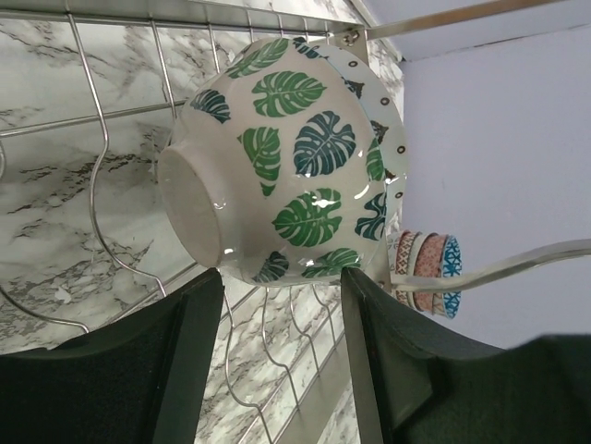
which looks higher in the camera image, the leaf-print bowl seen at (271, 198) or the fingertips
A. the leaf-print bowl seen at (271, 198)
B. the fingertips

A

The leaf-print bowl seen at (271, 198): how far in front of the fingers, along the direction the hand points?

1.3 cm

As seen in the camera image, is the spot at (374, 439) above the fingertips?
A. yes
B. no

B

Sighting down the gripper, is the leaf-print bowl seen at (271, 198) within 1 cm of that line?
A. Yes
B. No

B

